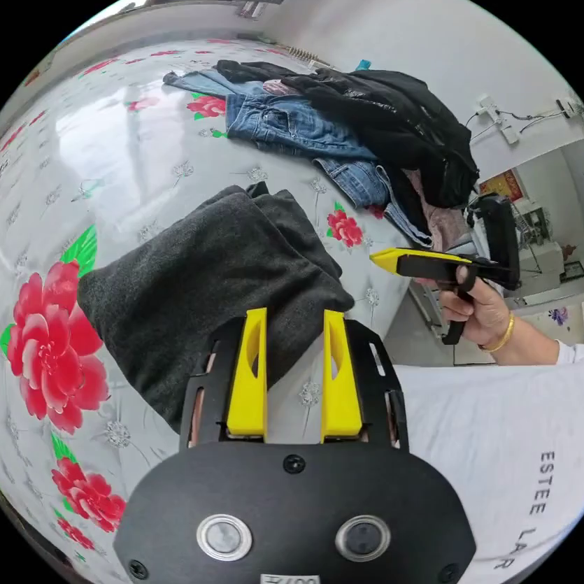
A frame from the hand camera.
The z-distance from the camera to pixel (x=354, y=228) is 0.353 meters.
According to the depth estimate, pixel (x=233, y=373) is 0.076 meters from the camera.
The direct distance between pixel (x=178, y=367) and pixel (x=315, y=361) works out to 0.159 meters.
